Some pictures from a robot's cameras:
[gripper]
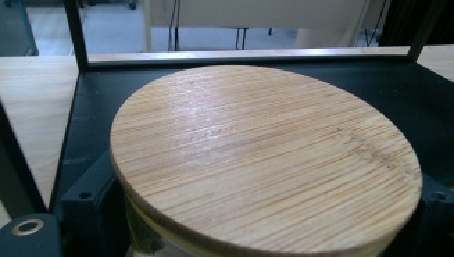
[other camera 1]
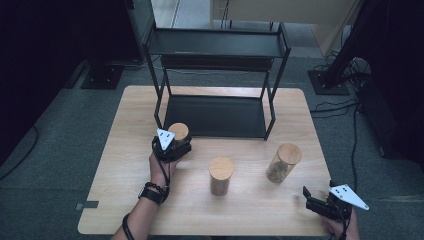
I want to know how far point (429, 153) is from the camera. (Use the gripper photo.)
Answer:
22.7 cm
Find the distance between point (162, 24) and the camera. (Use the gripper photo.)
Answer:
143.5 cm
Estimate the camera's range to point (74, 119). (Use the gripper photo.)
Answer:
21.7 cm
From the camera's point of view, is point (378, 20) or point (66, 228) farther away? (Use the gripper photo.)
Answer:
point (378, 20)
